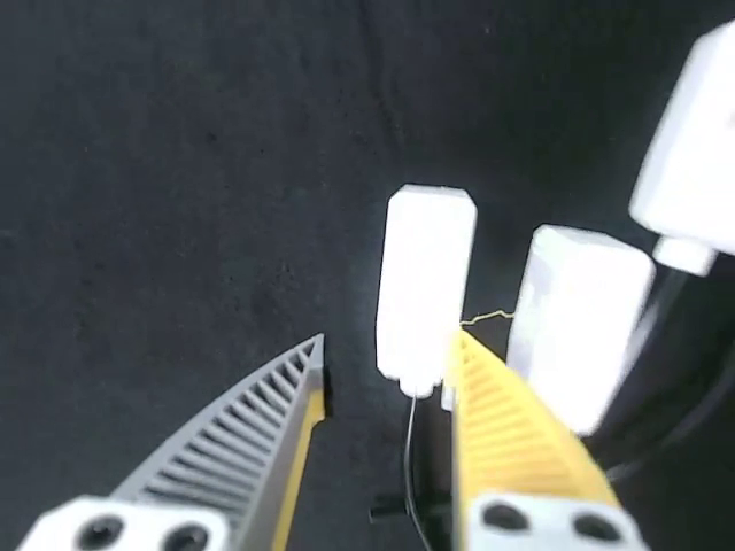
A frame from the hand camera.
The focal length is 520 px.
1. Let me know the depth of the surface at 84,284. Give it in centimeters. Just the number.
19.1
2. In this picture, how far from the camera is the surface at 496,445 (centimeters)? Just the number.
9.4
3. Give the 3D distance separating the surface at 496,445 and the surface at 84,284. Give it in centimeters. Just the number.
16.2
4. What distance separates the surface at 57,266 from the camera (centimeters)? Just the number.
19.2
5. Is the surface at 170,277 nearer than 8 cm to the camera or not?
Nope.
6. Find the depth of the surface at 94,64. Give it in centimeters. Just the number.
17.1
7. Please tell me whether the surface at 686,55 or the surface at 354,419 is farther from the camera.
surface at 354,419
